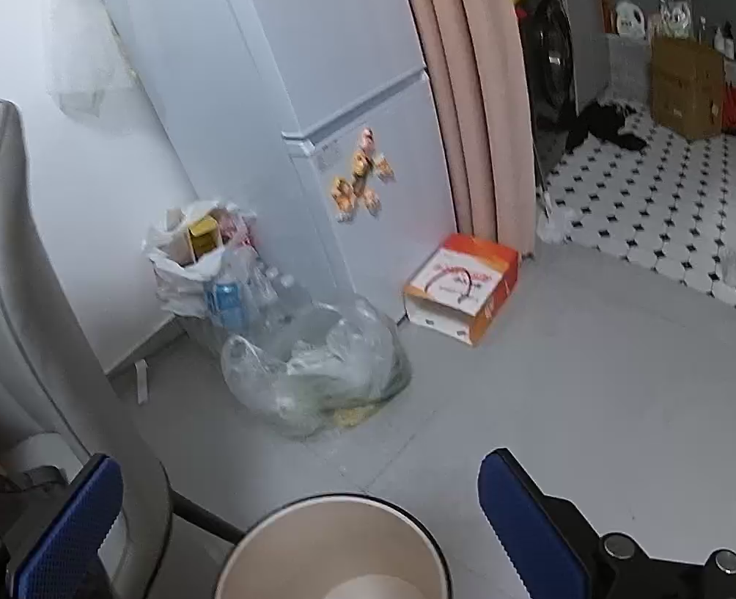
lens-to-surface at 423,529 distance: 0.395 meters
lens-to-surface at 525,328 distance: 1.096 meters
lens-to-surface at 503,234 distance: 1.184 meters
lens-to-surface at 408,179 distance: 1.031 meters
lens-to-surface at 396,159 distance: 0.980 meters
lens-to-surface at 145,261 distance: 1.173 meters
